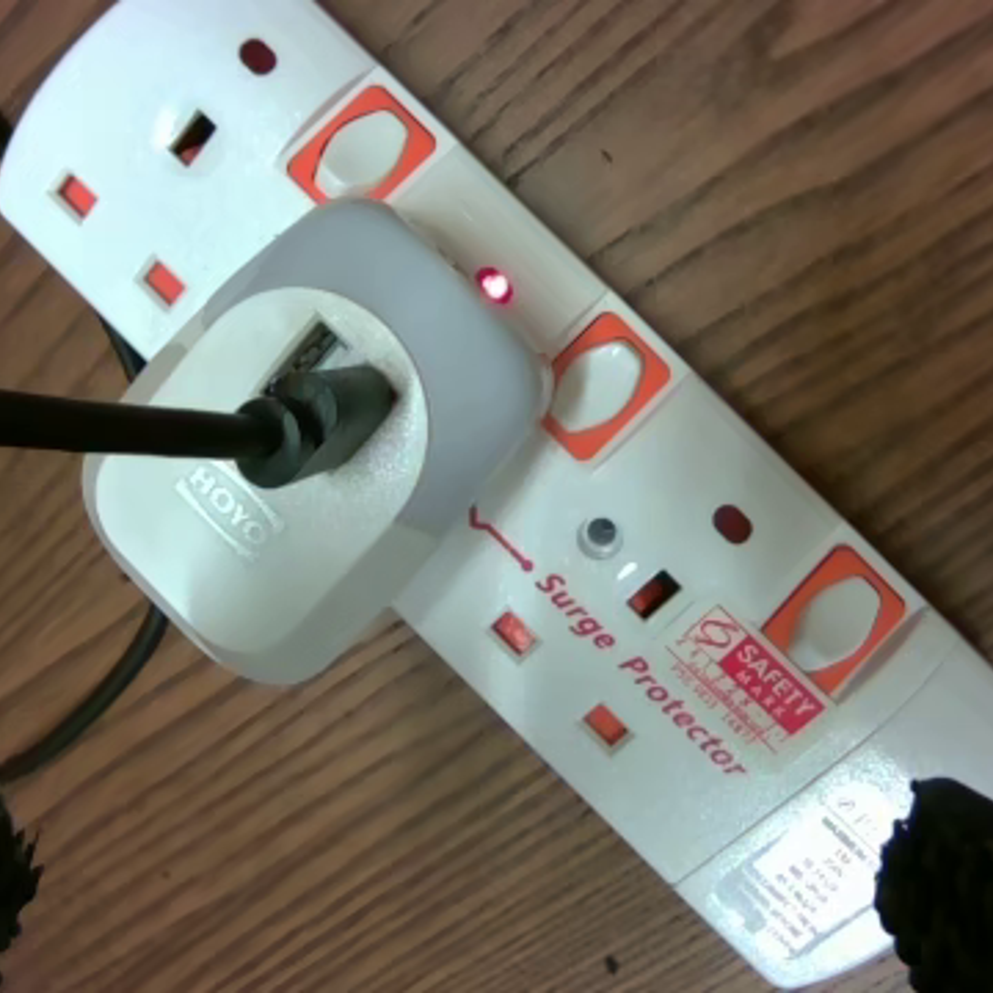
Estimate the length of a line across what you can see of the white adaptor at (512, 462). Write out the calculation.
Physical span: about 7.7 cm
Edges: (305, 677), (647, 325)
Apparent span = sqrt((647 - 305)^2 + (677 - 325)^2) = 491 px
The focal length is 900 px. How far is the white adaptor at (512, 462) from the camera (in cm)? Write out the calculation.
Depth = focal length * physical span / apparent span = 900 * 7.7 / 491 = 14.1 cm
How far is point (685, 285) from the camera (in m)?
0.162
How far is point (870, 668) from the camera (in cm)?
14.3
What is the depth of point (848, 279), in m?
0.157
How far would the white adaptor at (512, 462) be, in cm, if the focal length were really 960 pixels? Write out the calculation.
Depth = focal length * physical span / apparent span = 960 * 7.7 / 491 = 15.1 cm
